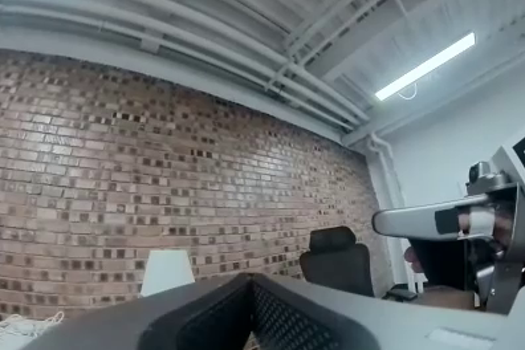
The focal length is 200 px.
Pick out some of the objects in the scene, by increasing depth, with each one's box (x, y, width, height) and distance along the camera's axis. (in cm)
1. white lampshade: [141, 251, 54, 46], 64.4 cm
2. black office chair: [300, 227, 75, 70], 133.5 cm

